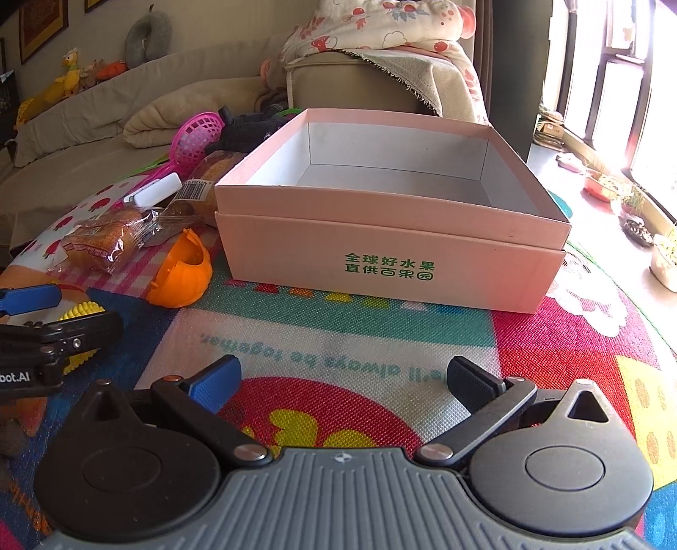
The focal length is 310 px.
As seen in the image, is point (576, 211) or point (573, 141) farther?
point (573, 141)

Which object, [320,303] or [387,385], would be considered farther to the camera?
[320,303]

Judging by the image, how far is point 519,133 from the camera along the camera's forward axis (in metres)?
0.815

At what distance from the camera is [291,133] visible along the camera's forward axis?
258 mm

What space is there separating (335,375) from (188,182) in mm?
193

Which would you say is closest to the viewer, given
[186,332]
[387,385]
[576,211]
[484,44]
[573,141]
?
[387,385]

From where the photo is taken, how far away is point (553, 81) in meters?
2.332

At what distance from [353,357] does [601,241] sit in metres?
1.734

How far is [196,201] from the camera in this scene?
0.219m

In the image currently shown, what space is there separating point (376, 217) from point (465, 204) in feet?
0.146

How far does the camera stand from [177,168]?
1.026 ft

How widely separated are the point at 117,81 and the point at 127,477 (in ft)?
5.202

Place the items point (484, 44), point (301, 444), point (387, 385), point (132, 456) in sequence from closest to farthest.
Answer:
point (132, 456) < point (301, 444) < point (387, 385) < point (484, 44)

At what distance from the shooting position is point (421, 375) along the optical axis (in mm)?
151

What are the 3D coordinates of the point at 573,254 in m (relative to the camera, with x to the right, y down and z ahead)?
(0.207, -0.027, 0.228)

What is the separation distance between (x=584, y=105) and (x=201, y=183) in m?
3.562

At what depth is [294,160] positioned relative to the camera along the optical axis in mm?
281

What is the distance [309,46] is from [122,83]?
114.0cm

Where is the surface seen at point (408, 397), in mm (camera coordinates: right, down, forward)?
(31, 54, 142)

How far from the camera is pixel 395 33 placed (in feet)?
1.199

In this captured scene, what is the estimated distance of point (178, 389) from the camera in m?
0.081

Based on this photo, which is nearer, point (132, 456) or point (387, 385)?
point (132, 456)

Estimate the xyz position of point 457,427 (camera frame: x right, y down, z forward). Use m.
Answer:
(0.027, 0.034, 0.065)
